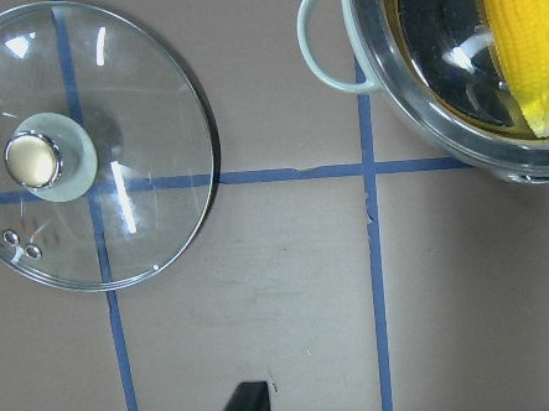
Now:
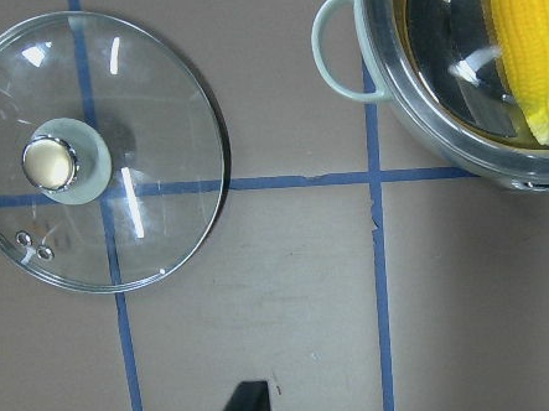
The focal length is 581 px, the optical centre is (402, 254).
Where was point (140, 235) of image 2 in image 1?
[130, 232]
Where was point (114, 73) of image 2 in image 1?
[99, 65]
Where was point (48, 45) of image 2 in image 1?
[32, 36]
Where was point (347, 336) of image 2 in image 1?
[343, 332]
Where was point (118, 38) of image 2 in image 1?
[101, 29]
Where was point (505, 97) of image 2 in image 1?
[501, 84]
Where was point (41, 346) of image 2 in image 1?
[33, 345]
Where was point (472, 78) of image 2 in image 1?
[467, 65]
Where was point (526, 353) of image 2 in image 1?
[526, 347]
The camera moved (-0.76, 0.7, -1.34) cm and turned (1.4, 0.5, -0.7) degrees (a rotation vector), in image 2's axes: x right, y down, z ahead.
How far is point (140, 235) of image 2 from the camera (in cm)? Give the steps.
In image 1: (130, 232)
Lens distortion: small
Corrected for the turn = (130, 232) rotated by (-1.4, -0.5, 0.7) degrees = (124, 243)
Disparity in x = 124 - 140 = -16 px
Pixels from centre = 124 - 402 = -278 px
Depth = (focal length · move right - pixels from centre · move ahead) / disparity = (581 · (-0.76) - (-278) · (-1.34)) / (-16) = (-441.56 - 372.52) / (-16) = -814.08 / (-16) = 50.9 cm
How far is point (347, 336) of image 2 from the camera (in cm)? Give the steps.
In image 1: (343, 332)
Lens distortion: small
Corrected for the turn = (343, 332) rotated by (-1.4, -0.5, 0.7) degrees = (337, 346)
Disparity in x = 337 - 347 = -10 px
Pixels from centre = 337 - 402 = -65 px
Depth = (focal length · move right - pixels from centre · move ahead) / disparity = (581 · (-0.76) - (-65) · (-1.34)) / (-10) = (-441.56 - 87.1) / (-10) = -528.66 / (-10) = 52.9 cm
